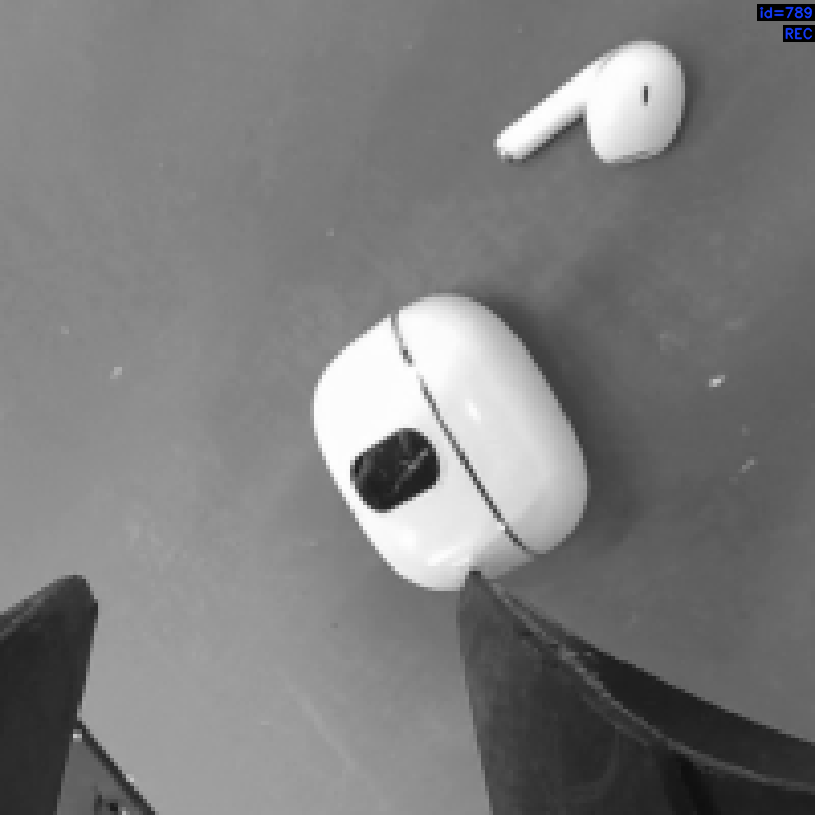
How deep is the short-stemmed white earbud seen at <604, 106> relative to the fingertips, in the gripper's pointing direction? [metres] 0.051m
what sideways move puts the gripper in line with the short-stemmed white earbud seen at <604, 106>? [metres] 0.055m right
